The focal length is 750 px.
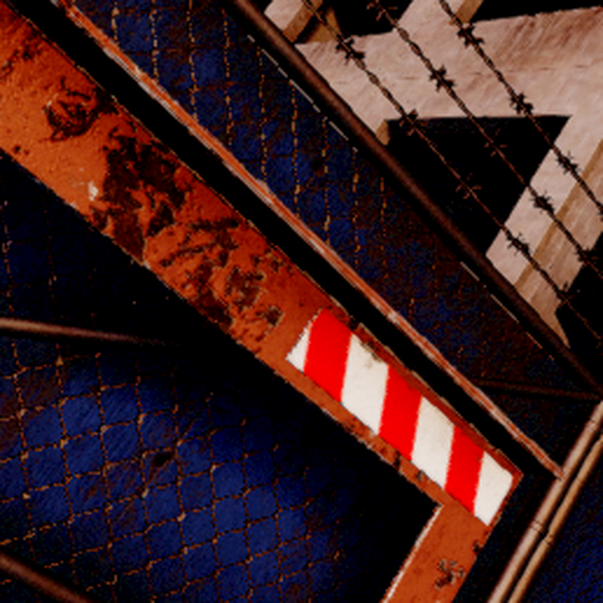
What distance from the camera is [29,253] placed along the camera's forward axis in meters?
1.44

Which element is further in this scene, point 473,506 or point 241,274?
point 473,506

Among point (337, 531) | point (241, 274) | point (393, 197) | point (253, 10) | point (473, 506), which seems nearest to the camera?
point (241, 274)

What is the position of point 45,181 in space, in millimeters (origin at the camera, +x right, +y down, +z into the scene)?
(-362, -159, 1114)

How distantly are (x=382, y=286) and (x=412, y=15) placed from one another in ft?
38.5

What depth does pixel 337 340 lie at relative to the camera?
1.31m

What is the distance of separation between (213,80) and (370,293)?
2.14ft

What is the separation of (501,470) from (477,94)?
9584mm

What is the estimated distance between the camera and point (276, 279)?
1.27 meters

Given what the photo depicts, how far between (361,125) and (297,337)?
60 cm

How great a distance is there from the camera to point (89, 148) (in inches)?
45.2

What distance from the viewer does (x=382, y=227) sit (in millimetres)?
1812

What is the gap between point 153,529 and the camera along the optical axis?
1.50 metres

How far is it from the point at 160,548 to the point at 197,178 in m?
0.77

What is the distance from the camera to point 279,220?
119cm

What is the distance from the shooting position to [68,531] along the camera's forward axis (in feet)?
4.59

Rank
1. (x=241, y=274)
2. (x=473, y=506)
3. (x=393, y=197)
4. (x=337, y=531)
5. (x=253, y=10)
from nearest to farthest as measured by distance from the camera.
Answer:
(x=241, y=274)
(x=473, y=506)
(x=253, y=10)
(x=337, y=531)
(x=393, y=197)

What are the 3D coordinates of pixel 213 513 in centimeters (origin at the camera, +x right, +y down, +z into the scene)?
(-19, 45, 154)

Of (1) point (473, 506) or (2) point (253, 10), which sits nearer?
(1) point (473, 506)

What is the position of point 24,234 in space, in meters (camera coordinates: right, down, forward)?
(-0.51, -0.11, 1.44)

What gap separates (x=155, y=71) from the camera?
1552 millimetres

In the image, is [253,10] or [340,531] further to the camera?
[340,531]

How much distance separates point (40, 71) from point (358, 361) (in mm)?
659
